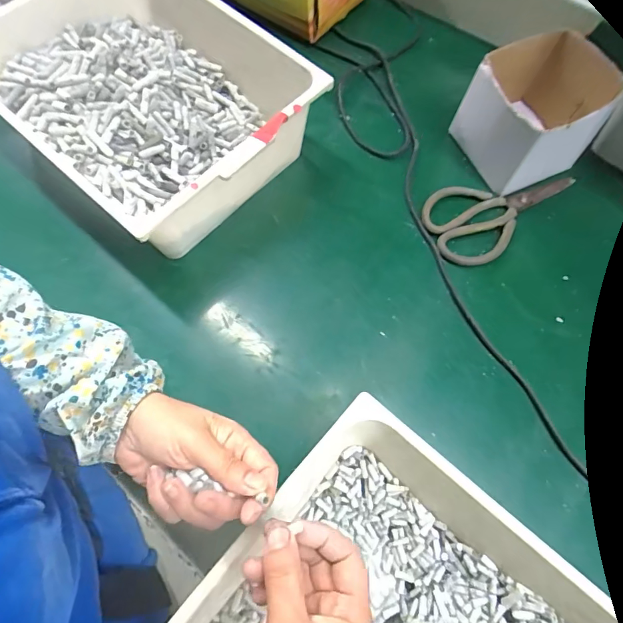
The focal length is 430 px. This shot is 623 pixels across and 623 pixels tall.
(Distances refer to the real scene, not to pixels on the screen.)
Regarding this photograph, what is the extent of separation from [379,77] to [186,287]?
415 millimetres

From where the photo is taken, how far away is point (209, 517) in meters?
0.278

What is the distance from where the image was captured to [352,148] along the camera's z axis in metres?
0.583

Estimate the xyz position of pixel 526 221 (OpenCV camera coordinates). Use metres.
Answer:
(0.272, -0.114, 0.540)

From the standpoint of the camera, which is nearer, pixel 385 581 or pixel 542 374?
pixel 385 581

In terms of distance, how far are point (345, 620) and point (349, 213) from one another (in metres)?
0.432

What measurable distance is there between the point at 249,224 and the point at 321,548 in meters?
0.381

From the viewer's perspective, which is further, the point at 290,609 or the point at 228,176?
the point at 228,176

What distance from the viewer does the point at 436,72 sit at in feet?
2.119

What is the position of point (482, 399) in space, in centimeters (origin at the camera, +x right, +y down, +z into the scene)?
(18.7, 9.6, 47.0)

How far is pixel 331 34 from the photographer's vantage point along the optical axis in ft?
2.119

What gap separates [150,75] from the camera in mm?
542

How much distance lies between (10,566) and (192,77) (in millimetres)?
581

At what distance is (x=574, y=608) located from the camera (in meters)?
0.362

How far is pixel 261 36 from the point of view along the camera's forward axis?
0.510 meters

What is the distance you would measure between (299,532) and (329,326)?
10.53 inches

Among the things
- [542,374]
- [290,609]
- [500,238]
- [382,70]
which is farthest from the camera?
[382,70]

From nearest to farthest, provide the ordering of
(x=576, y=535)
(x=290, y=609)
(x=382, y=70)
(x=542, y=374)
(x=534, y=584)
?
(x=290, y=609), (x=534, y=584), (x=576, y=535), (x=542, y=374), (x=382, y=70)

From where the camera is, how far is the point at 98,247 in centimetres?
53.5

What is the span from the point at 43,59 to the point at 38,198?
0.543ft

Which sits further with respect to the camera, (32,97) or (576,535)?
(32,97)

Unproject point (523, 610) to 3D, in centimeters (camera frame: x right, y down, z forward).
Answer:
(17.8, 25.0, 36.3)

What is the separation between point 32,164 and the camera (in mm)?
570
